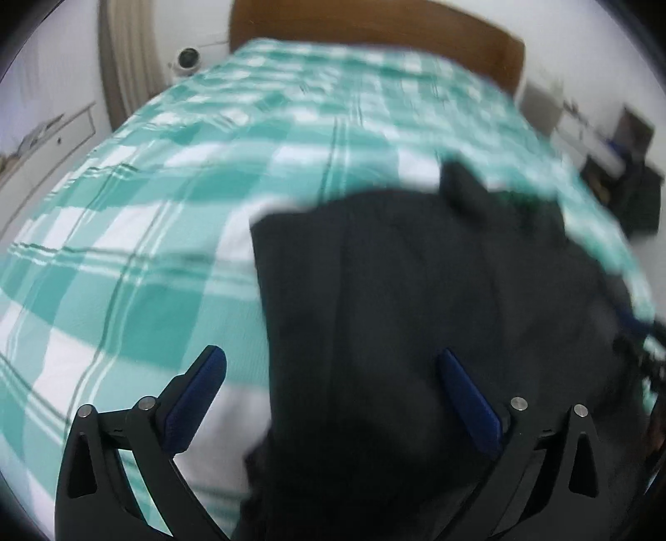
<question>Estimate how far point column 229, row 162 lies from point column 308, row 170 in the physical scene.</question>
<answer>11.3 cm.</answer>
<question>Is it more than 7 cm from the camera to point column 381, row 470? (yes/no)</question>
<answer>Yes.</answer>
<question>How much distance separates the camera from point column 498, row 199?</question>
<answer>24.5 cm.</answer>
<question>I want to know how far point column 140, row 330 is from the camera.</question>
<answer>15.8 cm.</answer>
